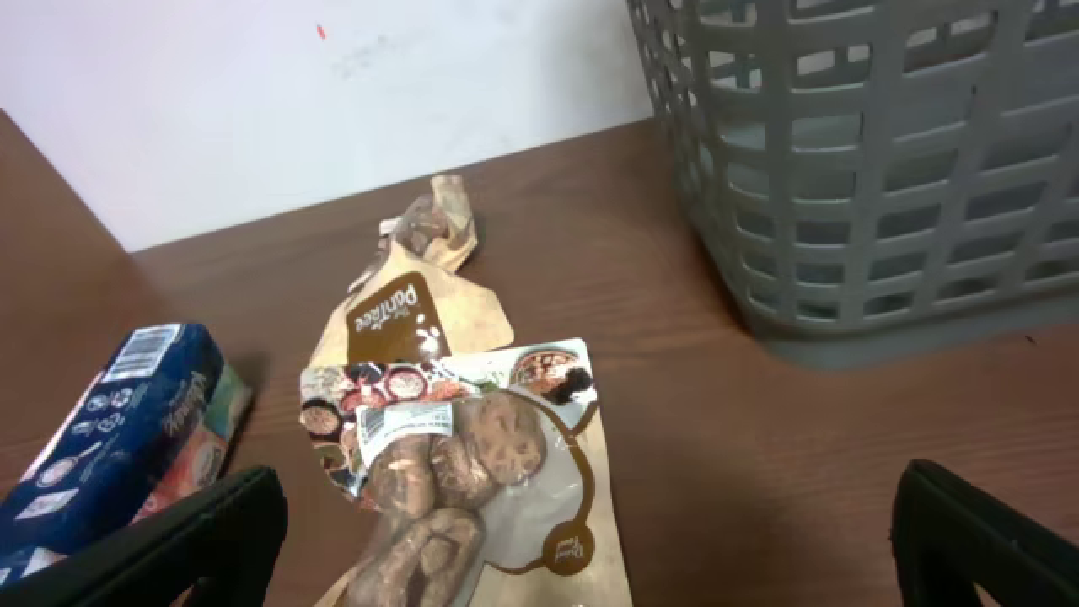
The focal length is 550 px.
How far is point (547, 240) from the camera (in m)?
0.461
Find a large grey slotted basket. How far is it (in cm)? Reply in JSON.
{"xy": [867, 118], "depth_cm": 17.4}
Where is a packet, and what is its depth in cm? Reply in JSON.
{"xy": [469, 456], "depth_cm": 25.8}
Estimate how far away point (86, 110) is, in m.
0.582
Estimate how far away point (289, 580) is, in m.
0.274
